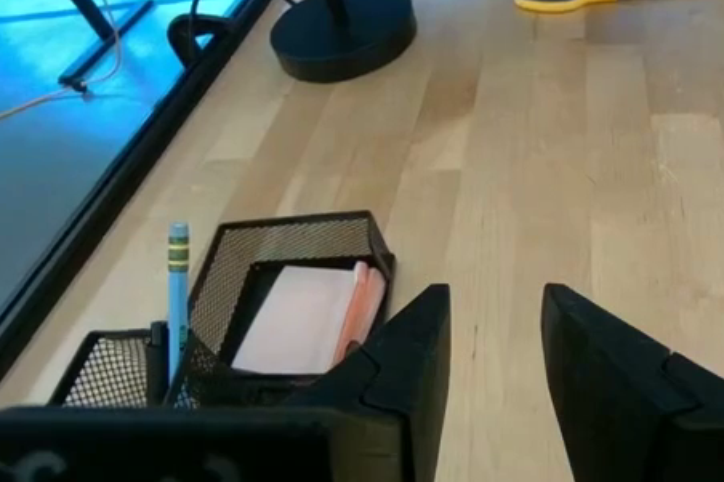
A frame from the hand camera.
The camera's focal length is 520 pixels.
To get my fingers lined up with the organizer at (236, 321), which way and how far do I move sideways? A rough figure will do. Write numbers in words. Left: fourteen centimetres
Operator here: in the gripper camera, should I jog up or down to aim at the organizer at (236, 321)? Down
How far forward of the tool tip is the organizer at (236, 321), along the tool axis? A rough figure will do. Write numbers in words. Twenty centimetres
